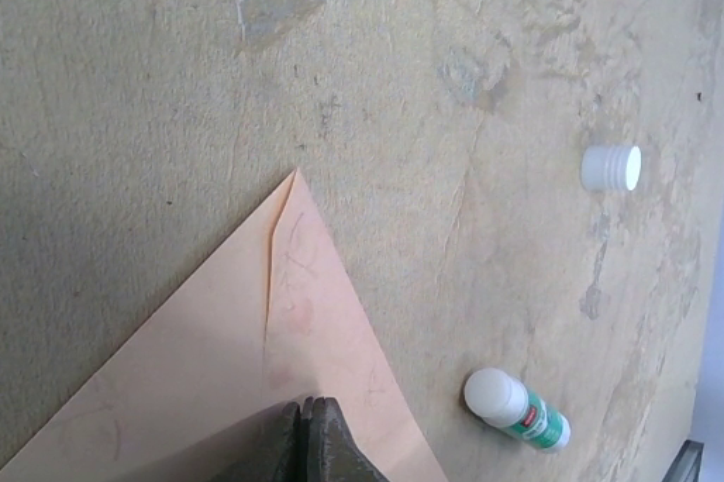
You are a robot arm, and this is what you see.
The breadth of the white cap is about 2.5 cm.
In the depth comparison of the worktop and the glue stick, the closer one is the worktop.
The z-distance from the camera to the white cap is 26.7 cm.
